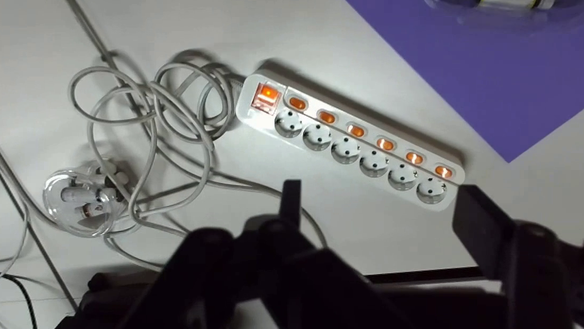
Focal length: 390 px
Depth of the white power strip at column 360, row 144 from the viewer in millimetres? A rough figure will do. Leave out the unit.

507

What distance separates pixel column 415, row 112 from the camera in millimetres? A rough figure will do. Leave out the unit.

511

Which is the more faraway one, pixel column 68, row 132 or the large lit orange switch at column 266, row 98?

pixel column 68, row 132

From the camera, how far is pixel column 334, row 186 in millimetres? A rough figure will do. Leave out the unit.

584

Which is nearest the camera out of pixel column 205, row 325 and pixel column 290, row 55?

pixel column 205, row 325

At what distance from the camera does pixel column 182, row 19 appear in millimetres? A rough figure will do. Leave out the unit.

533

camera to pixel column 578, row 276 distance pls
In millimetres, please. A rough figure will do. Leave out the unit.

111

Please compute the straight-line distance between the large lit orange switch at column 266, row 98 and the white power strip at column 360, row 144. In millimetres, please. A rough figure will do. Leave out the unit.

138

